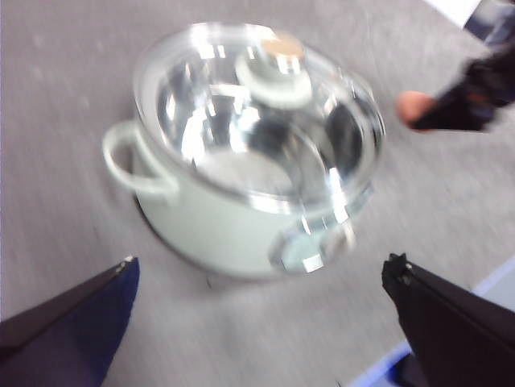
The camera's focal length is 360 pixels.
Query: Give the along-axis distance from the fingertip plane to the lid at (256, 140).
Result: Around 34.8 cm forward.
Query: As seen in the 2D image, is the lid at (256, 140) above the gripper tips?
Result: Yes.
